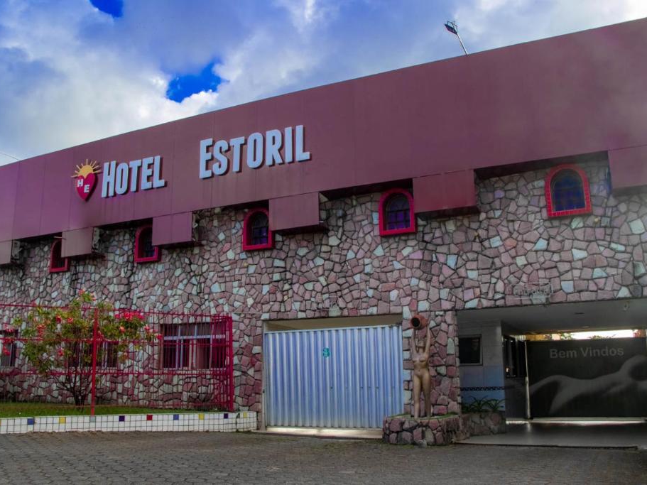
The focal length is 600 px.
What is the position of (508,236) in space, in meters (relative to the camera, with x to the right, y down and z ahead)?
(3.42, -0.12, 11.16)

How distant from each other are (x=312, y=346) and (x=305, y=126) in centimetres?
468

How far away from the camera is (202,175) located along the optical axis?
14.0 metres

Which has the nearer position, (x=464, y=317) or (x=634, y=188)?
(x=634, y=188)

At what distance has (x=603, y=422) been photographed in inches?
633

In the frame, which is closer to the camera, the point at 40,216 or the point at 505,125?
the point at 505,125

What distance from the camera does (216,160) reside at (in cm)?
1389

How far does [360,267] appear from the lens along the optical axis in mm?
12289

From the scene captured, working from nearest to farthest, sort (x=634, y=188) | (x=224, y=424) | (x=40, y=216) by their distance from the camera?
1. (x=634, y=188)
2. (x=224, y=424)
3. (x=40, y=216)

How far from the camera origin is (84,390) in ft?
40.5

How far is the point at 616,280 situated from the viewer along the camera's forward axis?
10.3m

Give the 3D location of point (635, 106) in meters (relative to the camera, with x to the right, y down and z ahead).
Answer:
(5.29, -2.31, 10.25)

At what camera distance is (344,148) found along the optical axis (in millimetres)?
12438

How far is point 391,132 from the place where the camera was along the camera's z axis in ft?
39.4

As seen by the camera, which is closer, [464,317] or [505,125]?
[505,125]

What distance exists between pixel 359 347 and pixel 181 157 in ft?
20.4

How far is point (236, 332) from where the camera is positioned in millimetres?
13319

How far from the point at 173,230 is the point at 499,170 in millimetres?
7400

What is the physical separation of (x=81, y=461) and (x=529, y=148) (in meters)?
8.64

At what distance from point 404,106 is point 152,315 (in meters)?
7.43

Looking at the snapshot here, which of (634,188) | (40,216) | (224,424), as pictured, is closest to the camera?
(634,188)

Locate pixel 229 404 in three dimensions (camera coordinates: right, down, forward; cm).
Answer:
(-199, 343, 1280)

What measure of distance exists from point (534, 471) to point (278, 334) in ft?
22.2
